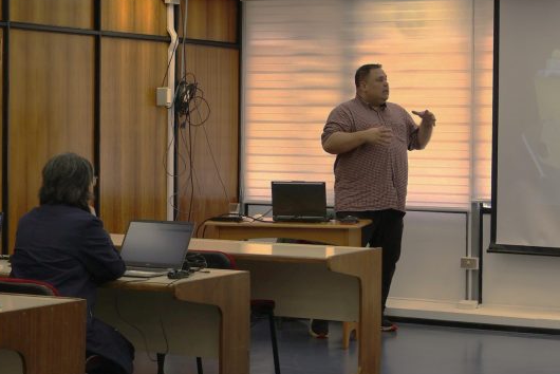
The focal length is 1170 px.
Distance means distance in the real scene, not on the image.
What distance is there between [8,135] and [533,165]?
3.85m

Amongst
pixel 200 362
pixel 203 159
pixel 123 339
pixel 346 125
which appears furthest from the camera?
pixel 203 159

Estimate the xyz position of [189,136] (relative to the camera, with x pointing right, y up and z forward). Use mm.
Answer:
(-724, 403, 9408)

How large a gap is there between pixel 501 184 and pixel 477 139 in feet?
1.39

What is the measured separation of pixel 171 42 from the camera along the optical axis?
913 centimetres

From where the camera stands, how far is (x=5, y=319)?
14.0 feet

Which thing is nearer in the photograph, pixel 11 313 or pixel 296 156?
pixel 11 313

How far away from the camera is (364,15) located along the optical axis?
9.42 m

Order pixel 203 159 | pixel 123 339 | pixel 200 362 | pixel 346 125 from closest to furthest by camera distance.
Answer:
pixel 123 339 → pixel 200 362 → pixel 346 125 → pixel 203 159

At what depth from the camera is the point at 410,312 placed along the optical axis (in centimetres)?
914

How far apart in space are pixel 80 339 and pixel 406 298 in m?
5.06

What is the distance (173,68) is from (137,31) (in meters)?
0.47

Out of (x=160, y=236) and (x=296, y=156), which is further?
(x=296, y=156)

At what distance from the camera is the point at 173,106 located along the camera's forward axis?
362 inches

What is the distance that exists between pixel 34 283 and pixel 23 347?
1.73 ft

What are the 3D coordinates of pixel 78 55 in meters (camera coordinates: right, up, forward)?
(-1.43, 0.94, 8.34)

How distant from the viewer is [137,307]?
20.5ft

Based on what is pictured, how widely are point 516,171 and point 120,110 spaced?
118 inches

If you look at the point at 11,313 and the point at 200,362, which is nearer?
the point at 11,313

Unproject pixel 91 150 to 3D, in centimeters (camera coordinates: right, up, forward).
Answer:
(-137, 26, 852)

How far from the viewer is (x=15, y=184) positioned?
785 centimetres

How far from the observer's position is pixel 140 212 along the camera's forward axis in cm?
896

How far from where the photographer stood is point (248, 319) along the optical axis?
18.4ft
